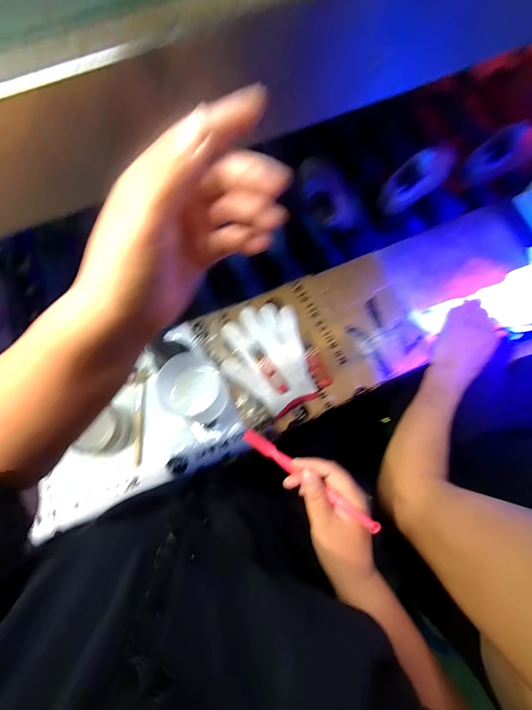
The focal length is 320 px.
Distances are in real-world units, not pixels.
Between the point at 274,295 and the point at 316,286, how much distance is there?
0.082 metres

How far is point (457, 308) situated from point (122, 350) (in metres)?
0.580

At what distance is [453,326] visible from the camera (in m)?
0.552

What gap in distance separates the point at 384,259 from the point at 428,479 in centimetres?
41.1

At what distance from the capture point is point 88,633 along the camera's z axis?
17.8cm

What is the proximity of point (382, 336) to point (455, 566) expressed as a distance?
357 mm

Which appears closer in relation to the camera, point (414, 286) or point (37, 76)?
point (37, 76)

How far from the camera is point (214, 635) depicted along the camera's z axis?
21.2 centimetres

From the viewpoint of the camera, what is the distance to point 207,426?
1.748ft

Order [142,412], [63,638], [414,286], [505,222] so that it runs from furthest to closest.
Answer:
[505,222] → [414,286] → [142,412] → [63,638]

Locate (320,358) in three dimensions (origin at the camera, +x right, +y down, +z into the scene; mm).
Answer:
(96, 7, 566)

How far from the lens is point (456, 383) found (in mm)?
509

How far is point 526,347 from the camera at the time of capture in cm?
75.0

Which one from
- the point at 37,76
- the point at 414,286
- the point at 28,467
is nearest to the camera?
the point at 37,76

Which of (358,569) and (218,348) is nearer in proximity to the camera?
(358,569)

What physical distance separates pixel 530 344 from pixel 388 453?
21.95 inches

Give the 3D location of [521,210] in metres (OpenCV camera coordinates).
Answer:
(0.524, -0.296, 0.659)

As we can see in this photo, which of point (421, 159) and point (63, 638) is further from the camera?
point (421, 159)

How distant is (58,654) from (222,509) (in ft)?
0.679

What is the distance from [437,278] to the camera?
0.598 meters

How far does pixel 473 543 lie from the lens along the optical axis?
0.310m

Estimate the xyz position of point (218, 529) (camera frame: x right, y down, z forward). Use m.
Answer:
(-0.048, 0.177, 0.326)

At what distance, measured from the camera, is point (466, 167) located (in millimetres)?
707
